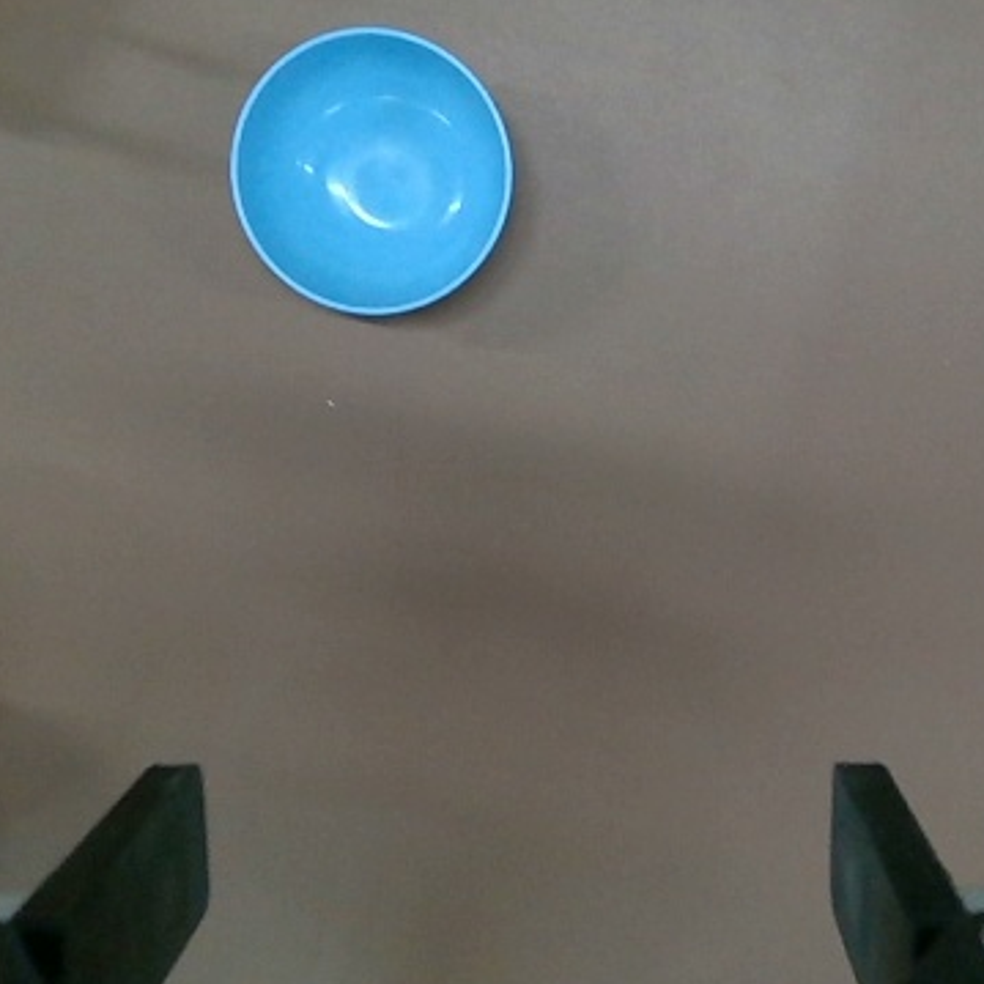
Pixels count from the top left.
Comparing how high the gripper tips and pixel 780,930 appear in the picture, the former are higher.
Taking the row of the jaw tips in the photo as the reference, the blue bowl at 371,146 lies above it.
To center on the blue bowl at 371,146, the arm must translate left.
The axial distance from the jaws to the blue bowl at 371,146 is 39 cm.
